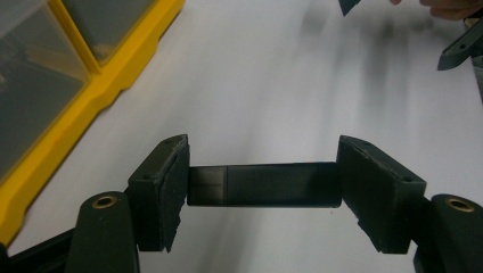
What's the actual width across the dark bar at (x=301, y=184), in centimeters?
1.4 centimeters
